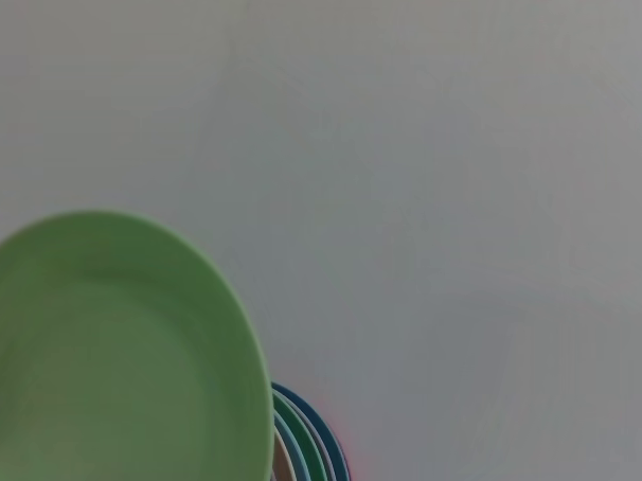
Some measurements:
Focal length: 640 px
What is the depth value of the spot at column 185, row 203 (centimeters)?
56.5cm
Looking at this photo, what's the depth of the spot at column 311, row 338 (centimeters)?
54.4cm
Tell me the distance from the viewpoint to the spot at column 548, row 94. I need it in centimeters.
55.9cm
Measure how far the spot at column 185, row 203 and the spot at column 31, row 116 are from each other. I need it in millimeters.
160mm
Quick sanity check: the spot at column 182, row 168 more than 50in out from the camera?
No
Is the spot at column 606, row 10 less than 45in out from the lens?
Yes
